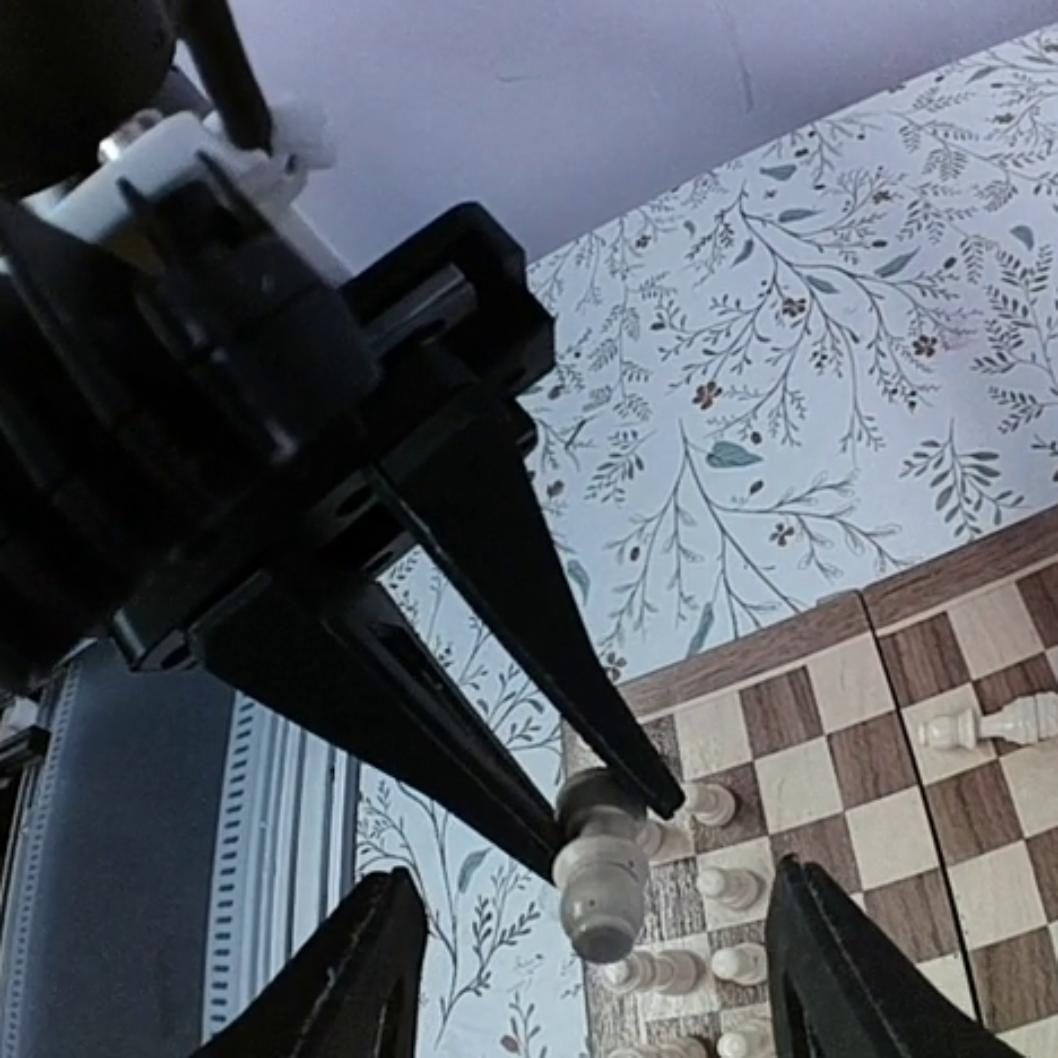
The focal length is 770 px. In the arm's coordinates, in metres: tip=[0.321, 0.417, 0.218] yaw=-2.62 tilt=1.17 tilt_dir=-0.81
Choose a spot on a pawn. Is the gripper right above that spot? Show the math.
Pawn: pixel (740, 966)
Where the gripper would land: (610, 910)
Gap right in the image ≈ -0.037 m (measured parallel to the ground, though from here the point appears right of the landing spot)
Gap up in the image ≈ 0.000 m
Image right, in the arm's axes = (cos(yaw), sin(yaw)) = (cos(-2.62), sin(-2.62)) = (-0.867, -0.498)
Image up, in the arm's axes = (-sin(yaw), cos(yaw)) = (0.498, -0.867)
Move = gap right × image right + gap up × image up = -0.037 × (-0.867, -0.498) + 0.000 × (0.498, -0.867) = (0.032, 0.018) m
Goal = tip + move = (0.321, 0.417) + (0.032, 0.018) = (0.353, 0.435) m
Distance to move = √(0.032² + 0.018²) = 0.037 m
Lined up (within 0.02 m)? 0.037 ≥ 0.02, so no
